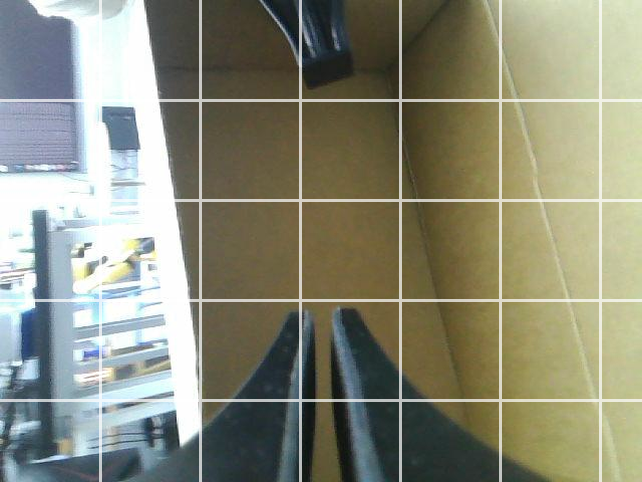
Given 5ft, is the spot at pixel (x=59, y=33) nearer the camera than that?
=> no
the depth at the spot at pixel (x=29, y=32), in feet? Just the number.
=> 9.5
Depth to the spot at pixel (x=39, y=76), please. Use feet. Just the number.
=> 9.9
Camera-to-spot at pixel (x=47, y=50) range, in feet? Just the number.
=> 9.7
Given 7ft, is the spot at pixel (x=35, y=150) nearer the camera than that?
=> no
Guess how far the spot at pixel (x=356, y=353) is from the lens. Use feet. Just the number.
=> 0.3
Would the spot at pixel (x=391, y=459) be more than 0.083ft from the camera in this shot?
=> yes
